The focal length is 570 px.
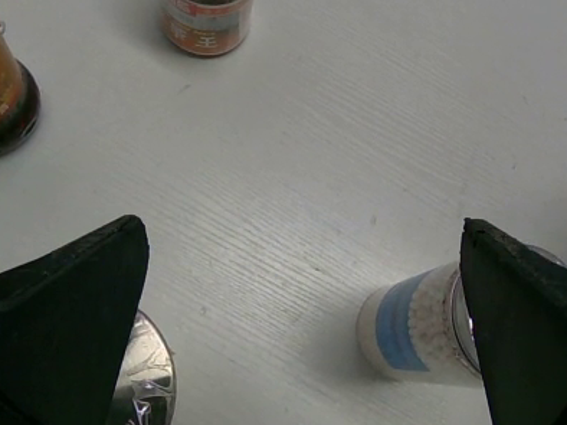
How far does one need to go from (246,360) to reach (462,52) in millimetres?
278

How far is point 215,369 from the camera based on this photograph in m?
0.340

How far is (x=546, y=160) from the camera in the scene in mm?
413

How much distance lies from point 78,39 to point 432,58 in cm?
25.3

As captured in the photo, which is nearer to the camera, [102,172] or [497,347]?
[497,347]

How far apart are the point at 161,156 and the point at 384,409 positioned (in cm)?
21.0

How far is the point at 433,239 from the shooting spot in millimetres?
383

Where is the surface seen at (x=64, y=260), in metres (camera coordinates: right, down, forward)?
(-0.042, 0.009, 0.112)

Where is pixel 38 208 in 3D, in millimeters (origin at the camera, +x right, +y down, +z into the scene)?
(-145, -3, 345)

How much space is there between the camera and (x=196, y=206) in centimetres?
36.1

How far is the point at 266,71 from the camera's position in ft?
1.285

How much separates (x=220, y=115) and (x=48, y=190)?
0.116 meters

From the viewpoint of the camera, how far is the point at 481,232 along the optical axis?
12.8 cm

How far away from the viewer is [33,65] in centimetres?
36.5

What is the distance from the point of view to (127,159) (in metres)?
0.361

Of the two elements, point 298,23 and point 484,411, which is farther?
point 298,23

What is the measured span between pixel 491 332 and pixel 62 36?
346mm

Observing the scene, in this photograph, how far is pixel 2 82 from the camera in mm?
293

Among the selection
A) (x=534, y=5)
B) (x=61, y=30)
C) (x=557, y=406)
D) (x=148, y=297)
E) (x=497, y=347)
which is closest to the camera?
(x=557, y=406)

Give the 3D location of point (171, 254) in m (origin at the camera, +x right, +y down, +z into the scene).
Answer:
(-0.067, 0.025, 0.352)

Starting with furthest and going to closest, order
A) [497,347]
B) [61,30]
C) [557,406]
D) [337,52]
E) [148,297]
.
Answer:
[337,52] → [61,30] → [148,297] → [497,347] → [557,406]

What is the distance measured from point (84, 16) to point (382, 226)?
0.805ft

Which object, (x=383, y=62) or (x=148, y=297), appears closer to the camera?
(x=148, y=297)
